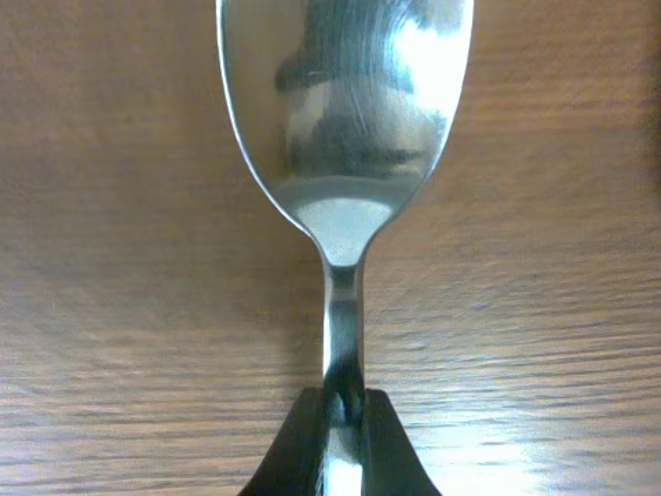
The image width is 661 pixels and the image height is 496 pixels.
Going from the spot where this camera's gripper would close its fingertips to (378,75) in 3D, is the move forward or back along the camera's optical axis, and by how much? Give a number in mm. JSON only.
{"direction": "back", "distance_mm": 18}

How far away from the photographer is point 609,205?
110 mm

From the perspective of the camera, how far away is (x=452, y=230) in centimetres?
11.1

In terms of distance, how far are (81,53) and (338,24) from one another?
0.067m

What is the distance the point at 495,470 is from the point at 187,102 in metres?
0.124

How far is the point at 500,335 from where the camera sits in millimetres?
115

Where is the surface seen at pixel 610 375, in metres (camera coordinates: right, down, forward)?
(0.075, 0.034, 0.117)

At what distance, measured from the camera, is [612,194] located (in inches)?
4.32

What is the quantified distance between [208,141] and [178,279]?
0.035 meters

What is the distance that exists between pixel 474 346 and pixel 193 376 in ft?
0.240

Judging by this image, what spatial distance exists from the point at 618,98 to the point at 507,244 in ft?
0.145

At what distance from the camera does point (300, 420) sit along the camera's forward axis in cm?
7.6

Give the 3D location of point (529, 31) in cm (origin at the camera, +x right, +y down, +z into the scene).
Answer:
(4.7, -5.2, 10.4)

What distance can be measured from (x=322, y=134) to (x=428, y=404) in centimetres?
7.7

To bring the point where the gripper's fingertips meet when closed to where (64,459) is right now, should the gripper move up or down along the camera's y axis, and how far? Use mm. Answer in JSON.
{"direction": "down", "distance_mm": 22}

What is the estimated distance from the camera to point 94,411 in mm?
117

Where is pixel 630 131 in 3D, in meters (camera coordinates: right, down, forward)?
(0.074, -0.029, 0.107)

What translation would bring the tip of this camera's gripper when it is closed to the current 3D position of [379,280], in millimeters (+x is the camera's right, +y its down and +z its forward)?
(11, -26, 18)

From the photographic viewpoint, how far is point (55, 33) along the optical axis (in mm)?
104

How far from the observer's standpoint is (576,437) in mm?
119

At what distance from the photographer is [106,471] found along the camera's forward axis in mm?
120

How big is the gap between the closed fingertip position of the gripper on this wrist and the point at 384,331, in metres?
0.027
